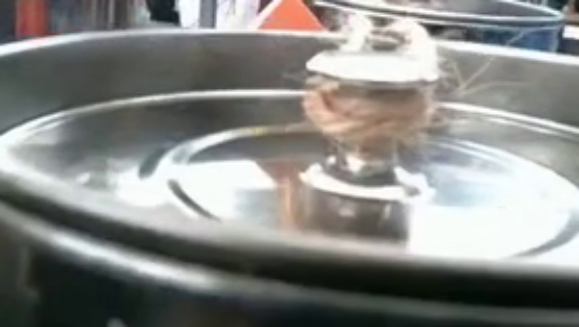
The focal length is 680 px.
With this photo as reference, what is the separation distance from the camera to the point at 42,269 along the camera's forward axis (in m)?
0.05

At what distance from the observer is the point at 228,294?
45mm

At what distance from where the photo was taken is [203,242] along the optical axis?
45mm

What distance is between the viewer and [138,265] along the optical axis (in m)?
0.05

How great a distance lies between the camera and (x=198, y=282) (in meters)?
0.04

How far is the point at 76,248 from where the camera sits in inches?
1.87
